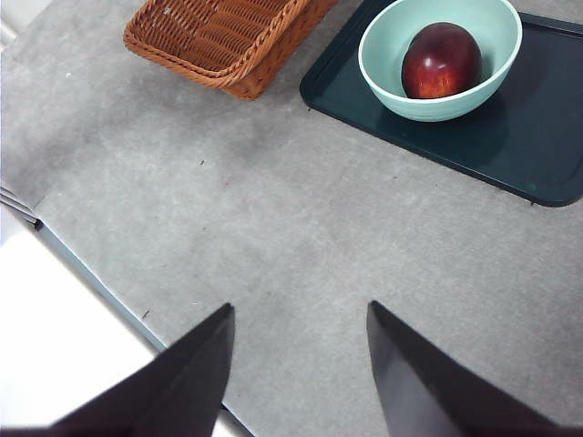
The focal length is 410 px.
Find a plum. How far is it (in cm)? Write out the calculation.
Pixel: (442, 60)
Edges: (404, 60), (479, 60)
Size in pixels = 479 − 404 = 75 px
True size ≈ 5.7 cm
Depth = focal length × true size ÷ size in pixels = 410 × 5.7 ÷ 75 = 31.2 cm
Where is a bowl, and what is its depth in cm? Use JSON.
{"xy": [383, 77], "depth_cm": 35.8}
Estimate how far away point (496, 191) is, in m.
0.315
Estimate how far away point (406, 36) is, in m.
0.369
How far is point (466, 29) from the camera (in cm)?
35.2
